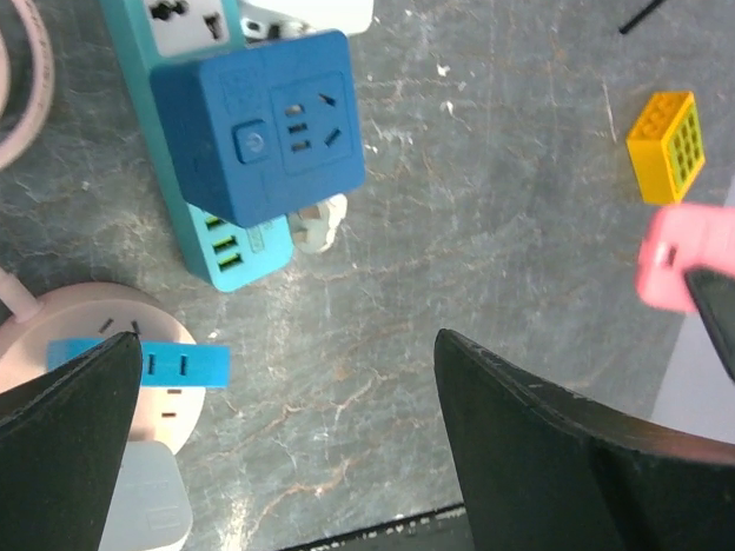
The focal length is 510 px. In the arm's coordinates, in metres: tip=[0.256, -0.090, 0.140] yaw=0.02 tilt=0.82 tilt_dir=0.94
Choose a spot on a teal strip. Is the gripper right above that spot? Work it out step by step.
Teal strip: pixel (238, 254)
Where the gripper would land: (144, 258)
Gap right in the picture: about 0.038 m
Gap up in the picture: about 0.002 m
Picture right, in the arm's axes = (cos(yaw), sin(yaw)) = (cos(0.02), sin(0.02)) = (1.000, 0.020)
Picture up, in the arm's axes = (-sin(yaw), cos(yaw)) = (-0.020, 1.000)
Move = gap right * picture right + gap up * picture up = 0.038 * (1.000, 0.020) + 0.002 * (-0.020, 1.000) = (0.038, 0.003) m
Target = tip + move = (0.256, -0.090) + (0.038, 0.003) = (0.294, -0.087) m
Distance to move = sqrt(0.038^2 + 0.003^2) = 0.038 m
Lined up (within 0.02 m)? 0.038 >= 0.02, so no
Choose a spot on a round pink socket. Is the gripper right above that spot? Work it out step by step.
Round pink socket: pixel (72, 313)
Where the gripper would land: (144, 258)
Gap right in the picture: about -0.041 m
Gap up in the picture: about -0.013 m
Picture right, in the arm's axes = (cos(yaw), sin(yaw)) = (cos(0.02), sin(0.02)) = (1.000, 0.020)
Picture up, in the arm's axes = (-sin(yaw), cos(yaw)) = (-0.020, 1.000)
Move = gap right * picture right + gap up * picture up = -0.041 * (1.000, 0.020) + (-0.013) * (-0.020, 1.000) = (-0.041, -0.014) m
Target = tip + move = (0.256, -0.090) + (-0.041, -0.014) = (0.215, -0.104) m
Distance to move = sqrt((-0.041)^2 + (-0.014)^2) = 0.043 m
Lined up (within 0.02 m)? 0.043 >= 0.02, so no
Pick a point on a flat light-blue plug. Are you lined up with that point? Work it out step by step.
Flat light-blue plug: pixel (169, 365)
Where the gripper would land: (144, 258)
Gap right in the picture: about -0.018 m, after correcting for the viewing angle (in raw pixels, the point is right of the landing spot)
Gap up in the picture: about -0.023 m
Picture right, in the arm's axes = (cos(yaw), sin(yaw)) = (cos(0.02), sin(0.02)) = (1.000, 0.020)
Picture up, in the arm's axes = (-sin(yaw), cos(yaw)) = (-0.020, 1.000)
Move = gap right * picture right + gap up * picture up = -0.018 * (1.000, 0.020) + (-0.023) * (-0.020, 1.000) = (-0.018, -0.023) m
Target = tip + move = (0.256, -0.090) + (-0.018, -0.023) = (0.238, -0.113) m
Distance to move = sqrt((-0.018)^2 + (-0.023)^2) = 0.029 m
Lined up (within 0.02 m)? 0.029 >= 0.02, so no
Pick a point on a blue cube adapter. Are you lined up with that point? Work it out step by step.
Blue cube adapter: pixel (267, 124)
Where the gripper would land: (144, 258)
Gap right in the picture: about 0.018 m
Gap up in the picture: about 0.062 m
Picture right, in the arm's axes = (cos(yaw), sin(yaw)) = (cos(0.02), sin(0.02)) = (1.000, 0.020)
Picture up, in the arm's axes = (-sin(yaw), cos(yaw)) = (-0.020, 1.000)
Move = gap right * picture right + gap up * picture up = 0.018 * (1.000, 0.020) + 0.062 * (-0.020, 1.000) = (0.017, 0.062) m
Target = tip + move = (0.256, -0.090) + (0.017, 0.062) = (0.273, -0.028) m
Distance to move = sqrt(0.017^2 + 0.062^2) = 0.064 m
Lined up (within 0.02 m)? 0.064 >= 0.02, so no
